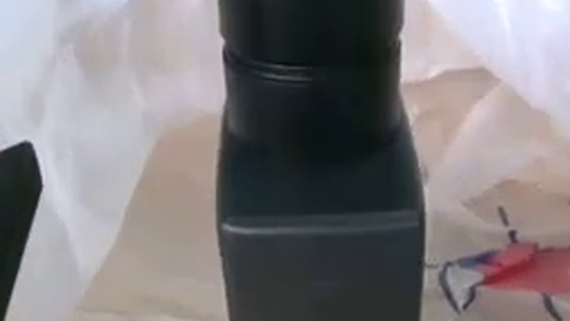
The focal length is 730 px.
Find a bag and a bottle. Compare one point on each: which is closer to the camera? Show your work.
Bag: at (566, 39), depth: about 22.6 cm
Bottle: at (317, 286), depth: about 11.8 cm
Depths: 11.8 < 22.6
Closer: bottle
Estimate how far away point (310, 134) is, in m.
0.120
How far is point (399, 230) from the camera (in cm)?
11.3
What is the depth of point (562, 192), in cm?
25.8
